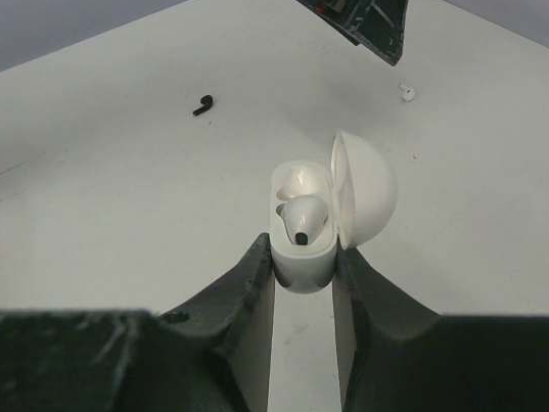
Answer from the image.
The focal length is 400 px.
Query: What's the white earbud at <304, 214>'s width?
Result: 1.3 cm
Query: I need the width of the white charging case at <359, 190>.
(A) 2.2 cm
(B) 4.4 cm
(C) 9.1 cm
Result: (B) 4.4 cm
